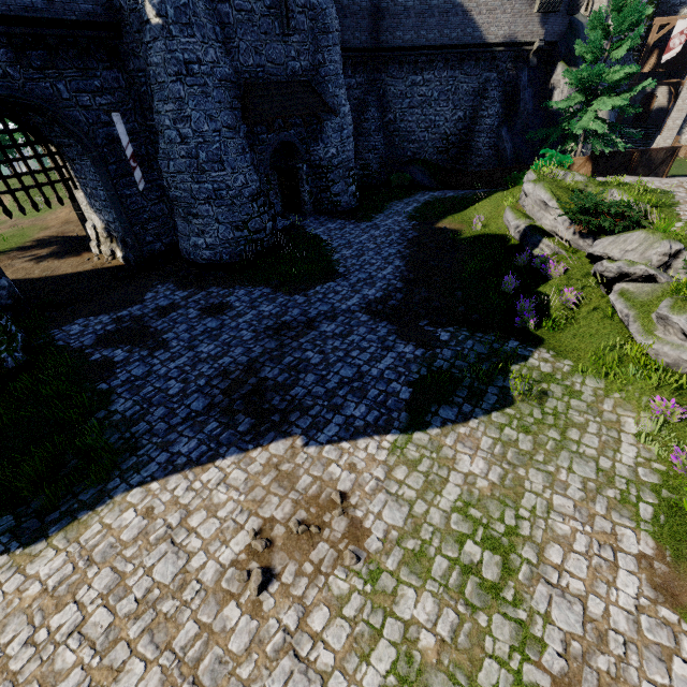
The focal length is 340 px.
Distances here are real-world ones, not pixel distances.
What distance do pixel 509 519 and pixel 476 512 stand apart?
1.85ft

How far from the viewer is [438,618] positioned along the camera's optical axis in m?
5.04

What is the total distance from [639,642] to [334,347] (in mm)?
8122

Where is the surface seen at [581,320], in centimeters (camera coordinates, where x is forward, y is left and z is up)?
(1062, -735, 71)

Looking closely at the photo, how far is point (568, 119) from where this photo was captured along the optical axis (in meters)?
20.7

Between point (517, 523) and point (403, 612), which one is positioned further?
point (517, 523)

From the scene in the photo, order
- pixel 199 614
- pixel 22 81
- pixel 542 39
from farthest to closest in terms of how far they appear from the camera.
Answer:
pixel 542 39, pixel 22 81, pixel 199 614

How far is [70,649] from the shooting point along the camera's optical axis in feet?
16.0

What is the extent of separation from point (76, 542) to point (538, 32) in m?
32.4

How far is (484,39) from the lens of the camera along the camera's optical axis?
71.1 ft

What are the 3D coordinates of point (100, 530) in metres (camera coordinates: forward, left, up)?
(6.26, 4.43, -3.41)

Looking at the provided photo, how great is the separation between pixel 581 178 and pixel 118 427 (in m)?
19.4

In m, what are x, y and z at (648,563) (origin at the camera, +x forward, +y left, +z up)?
(5.49, -4.88, -3.51)

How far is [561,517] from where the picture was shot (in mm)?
6090

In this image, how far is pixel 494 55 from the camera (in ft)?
72.9

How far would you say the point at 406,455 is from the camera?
7.18m

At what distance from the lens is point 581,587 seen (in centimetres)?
528

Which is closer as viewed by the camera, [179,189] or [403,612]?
[403,612]

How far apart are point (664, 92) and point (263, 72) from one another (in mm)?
42639

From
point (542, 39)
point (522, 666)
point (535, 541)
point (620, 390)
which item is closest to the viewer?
point (522, 666)

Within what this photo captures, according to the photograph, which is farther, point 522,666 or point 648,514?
point 648,514

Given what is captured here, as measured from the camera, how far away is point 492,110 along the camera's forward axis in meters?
23.7

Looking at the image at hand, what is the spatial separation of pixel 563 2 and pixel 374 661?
109 feet
